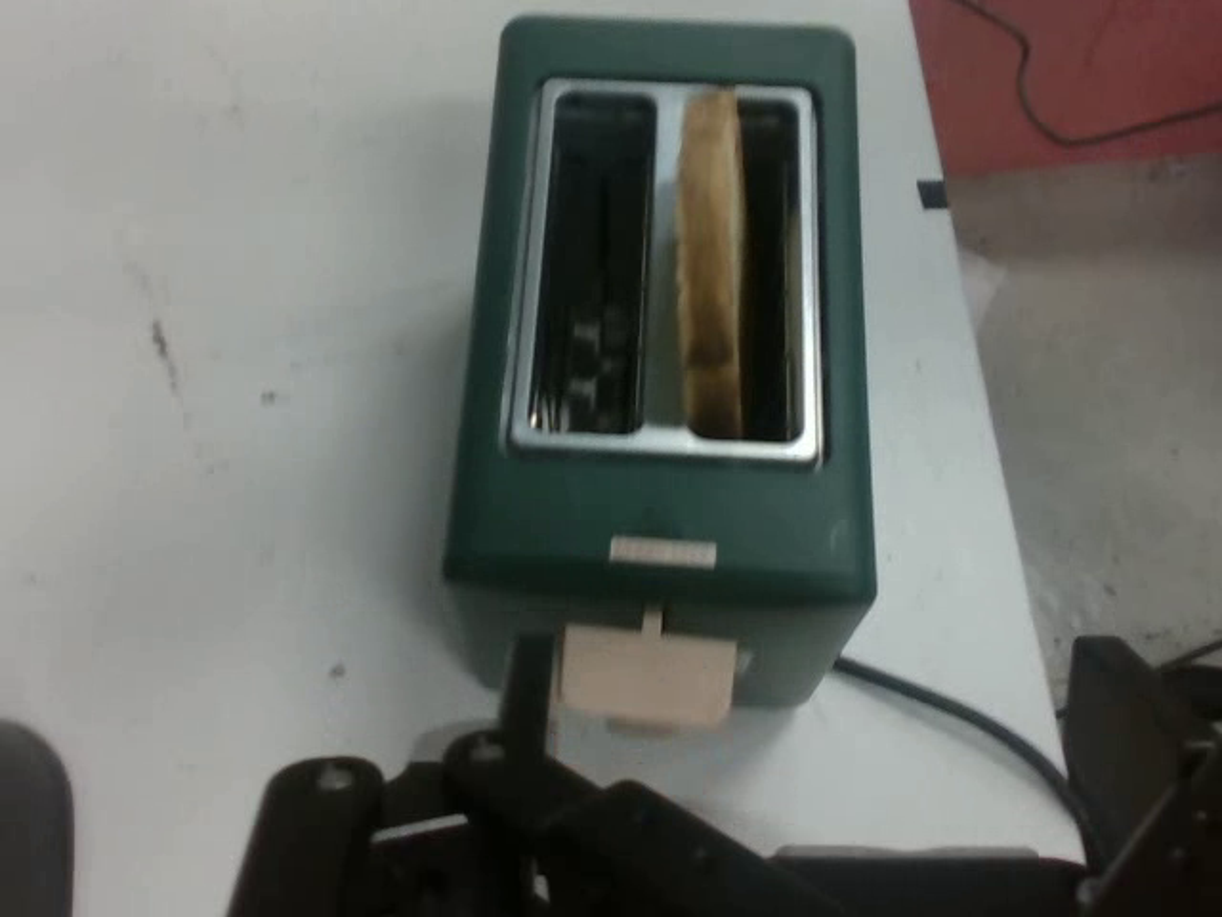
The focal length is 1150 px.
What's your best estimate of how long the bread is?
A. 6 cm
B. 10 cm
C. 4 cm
B
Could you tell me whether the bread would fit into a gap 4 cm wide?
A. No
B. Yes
B
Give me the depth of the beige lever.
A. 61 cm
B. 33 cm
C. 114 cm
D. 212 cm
B
